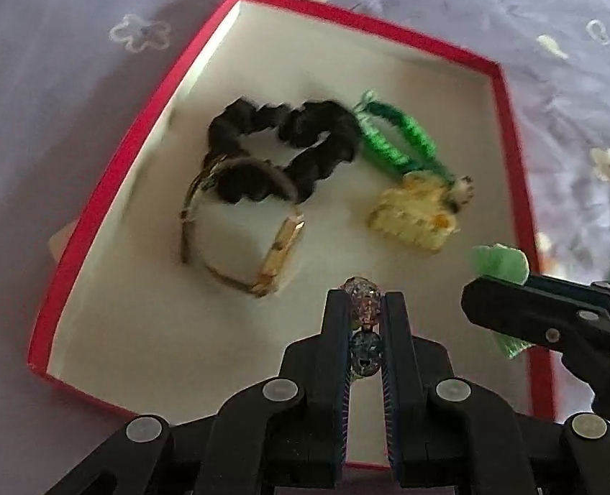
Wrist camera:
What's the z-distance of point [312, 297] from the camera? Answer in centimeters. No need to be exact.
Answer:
20 centimeters.
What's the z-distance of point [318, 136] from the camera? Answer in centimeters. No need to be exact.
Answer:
23 centimeters.
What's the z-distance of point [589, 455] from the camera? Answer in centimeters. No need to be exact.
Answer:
6 centimeters.
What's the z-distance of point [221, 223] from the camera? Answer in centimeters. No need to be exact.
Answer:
21 centimeters.
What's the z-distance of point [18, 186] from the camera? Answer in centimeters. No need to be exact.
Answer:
19 centimeters.
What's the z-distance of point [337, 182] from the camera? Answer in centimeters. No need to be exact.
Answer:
24 centimeters.
